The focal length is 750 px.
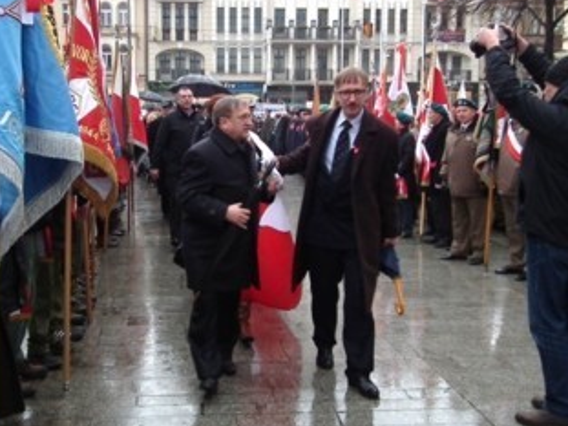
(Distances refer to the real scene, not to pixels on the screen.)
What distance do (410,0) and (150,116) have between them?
47.9m

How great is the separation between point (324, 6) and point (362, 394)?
62965 millimetres

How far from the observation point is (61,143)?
3.31 m

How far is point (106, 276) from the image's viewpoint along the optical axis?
8.74 m

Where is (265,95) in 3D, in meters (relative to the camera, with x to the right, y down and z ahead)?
(-1.63, -10.14, 64.31)

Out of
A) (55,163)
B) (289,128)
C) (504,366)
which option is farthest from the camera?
(289,128)

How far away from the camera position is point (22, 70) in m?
3.23

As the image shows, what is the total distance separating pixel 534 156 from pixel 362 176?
110 cm

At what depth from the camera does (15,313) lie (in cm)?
450

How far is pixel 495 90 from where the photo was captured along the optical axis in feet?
13.8

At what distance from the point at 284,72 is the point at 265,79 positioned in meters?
1.75

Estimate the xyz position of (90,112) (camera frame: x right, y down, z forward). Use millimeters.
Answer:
(-1421, -738, 5352)

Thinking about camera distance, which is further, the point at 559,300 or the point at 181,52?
the point at 181,52

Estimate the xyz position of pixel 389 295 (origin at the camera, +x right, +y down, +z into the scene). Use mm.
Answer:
(1121, 872, 8220)

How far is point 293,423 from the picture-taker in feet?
15.1

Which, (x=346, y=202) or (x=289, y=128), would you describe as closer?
(x=346, y=202)

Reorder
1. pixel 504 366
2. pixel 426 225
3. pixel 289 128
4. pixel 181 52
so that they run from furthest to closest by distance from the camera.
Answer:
pixel 181 52 > pixel 289 128 > pixel 426 225 > pixel 504 366

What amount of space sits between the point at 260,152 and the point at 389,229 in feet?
3.55

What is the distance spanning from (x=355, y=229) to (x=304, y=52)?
61270mm

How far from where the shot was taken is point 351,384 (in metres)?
5.22

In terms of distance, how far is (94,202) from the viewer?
19.2 feet

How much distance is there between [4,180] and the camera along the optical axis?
2883mm

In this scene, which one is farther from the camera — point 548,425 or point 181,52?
point 181,52
